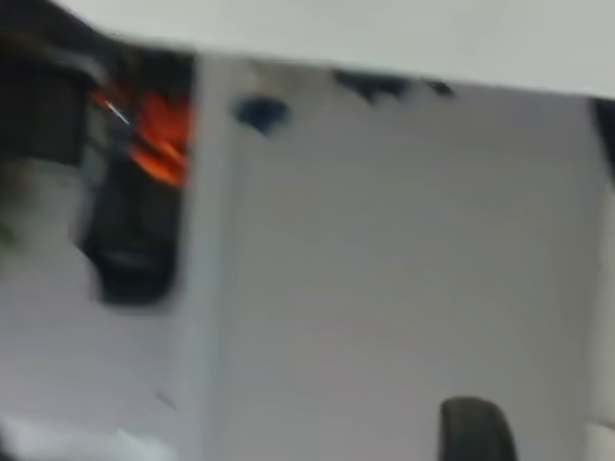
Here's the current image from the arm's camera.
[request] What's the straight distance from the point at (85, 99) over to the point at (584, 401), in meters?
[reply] Looks like 1.55 meters.
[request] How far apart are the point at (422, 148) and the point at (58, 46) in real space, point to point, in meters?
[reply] Close to 1.15 meters.
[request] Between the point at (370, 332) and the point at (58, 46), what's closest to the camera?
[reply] The point at (370, 332).
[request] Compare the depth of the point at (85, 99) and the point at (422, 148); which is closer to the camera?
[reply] The point at (422, 148) sits closer.
